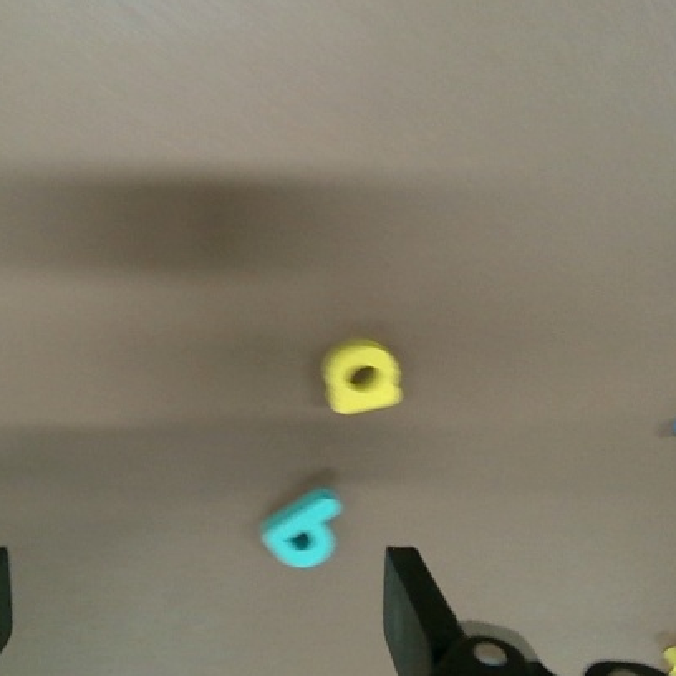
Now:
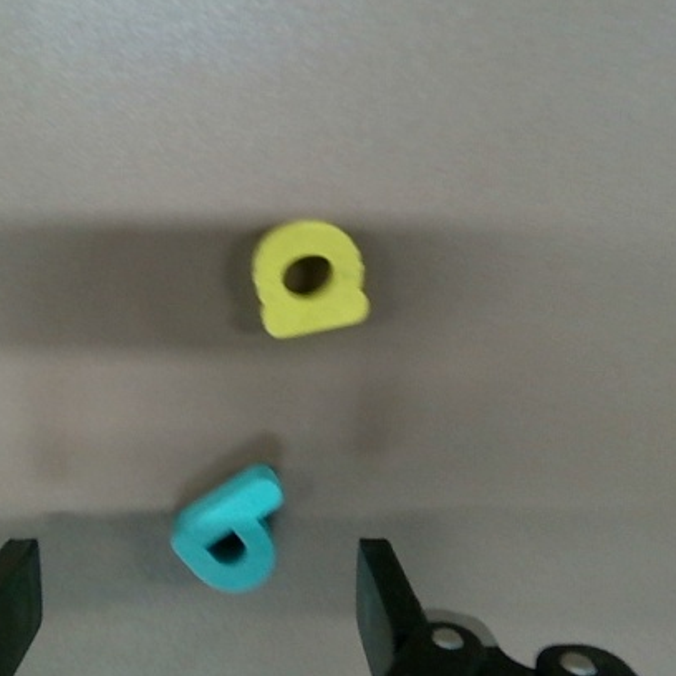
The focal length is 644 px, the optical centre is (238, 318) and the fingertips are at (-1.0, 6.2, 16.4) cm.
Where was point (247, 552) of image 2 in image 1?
[315, 541]
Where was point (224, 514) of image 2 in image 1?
[298, 520]
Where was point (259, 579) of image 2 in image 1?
[324, 557]
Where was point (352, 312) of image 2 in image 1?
[392, 398]
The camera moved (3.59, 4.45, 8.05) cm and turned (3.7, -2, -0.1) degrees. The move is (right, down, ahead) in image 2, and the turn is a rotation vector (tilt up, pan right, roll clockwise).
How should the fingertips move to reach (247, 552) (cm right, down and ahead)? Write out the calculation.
Same point in image 1: (315, 541)
Lens distortion: small
With the camera's turn undone = (315, 541) rotated by (-3.7, 2, 0.1) degrees = (340, 590)
Parallax in x = 340 - 247 = 93 px
Pixels from centre = 340 - 238 = 102 px
Depth = (focal length * move right - pixels from centre * move ahead) / parallax = (644 * 3.59 - 102 * 8.05) / 93 = (2311.96 - 821.1) / 93 = 1490.86 / 93 = 16.0 cm
Right of the camera = (x - centre x) * depth / focal length = (247 - 238) * 16.0 / 644 = 0.2 cm
Down from the camera = (y - centre y) * depth / focal length = (552 - 318) * 16.0 / 644 = 5.8 cm
From the fingertips = (right, down, depth) - fingertips = (0.2, 5.8, 16.0) - (-1.0, 6.2, 16.4) = (1.2, -0.4, -0.4) cm
If I closed now, would that point be between the fingertips? yes
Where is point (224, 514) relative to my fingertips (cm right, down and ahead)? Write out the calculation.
Same point in image 1: (298, 520)
Lens distortion: small
With the camera's turn undone = (298, 520) rotated by (-3.7, 2, 0.1) degrees = (322, 568)
Parallax in x = 322 - 224 = 98 px
Pixels from centre = 322 - 238 = 84 px
Depth = (focal length * move right - pixels from centre * move ahead) / parallax = (644 * 3.59 - 84 * 8.05) / 98 = (2311.96 - 676.2) / 98 = 1635.76 / 98 = 16.7 cm
Right of the camera = (x - centre x) * depth / focal length = (224 - 238) * 16.7 / 644 = -0.4 cm
Down from the camera = (y - centre y) * depth / focal length = (514 - 318) * 16.7 / 644 = 5.1 cm
From the fingertips = (right, down, depth) - fingertips = (-0.4, 5.1, 16.7) - (-1.0, 6.2, 16.4) = (0.6, -1.1, 0.3) cm
If I closed now, would that point be between the fingertips? maybe
